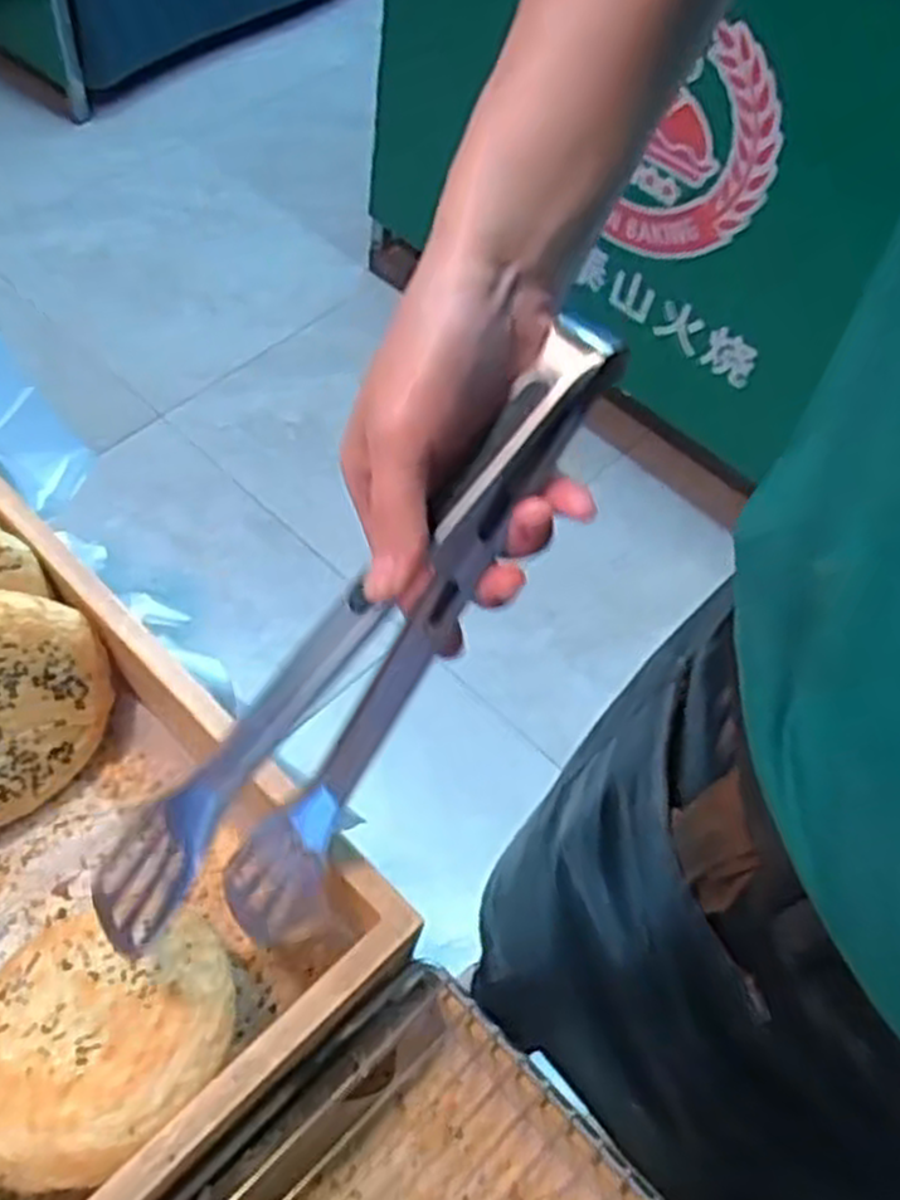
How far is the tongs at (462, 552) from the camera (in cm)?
37.7
